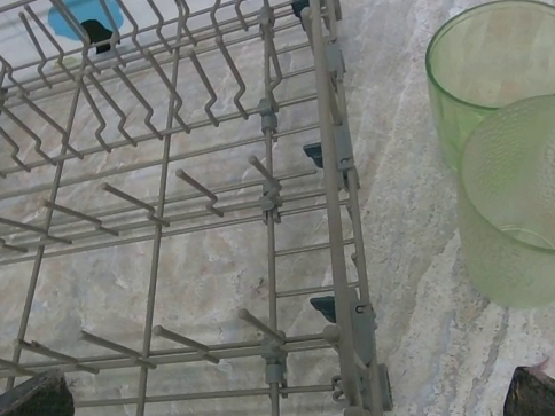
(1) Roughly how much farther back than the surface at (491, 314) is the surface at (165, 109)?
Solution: The surface at (165, 109) sits deeper in the scene than the surface at (491, 314), by 0.180 m.
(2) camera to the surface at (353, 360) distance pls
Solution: The distance from the camera to the surface at (353, 360) comes out to 0.132 m.
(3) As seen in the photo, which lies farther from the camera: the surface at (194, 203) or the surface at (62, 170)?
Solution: Seen from the camera, of the surface at (194, 203) and the surface at (62, 170) the further one is the surface at (62, 170).
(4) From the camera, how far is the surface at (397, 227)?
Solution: From the lens, the surface at (397, 227) is about 0.317 m away.
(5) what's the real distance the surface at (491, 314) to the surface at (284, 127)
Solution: The straight-line distance between the surface at (491, 314) and the surface at (284, 127) is 0.220 m.
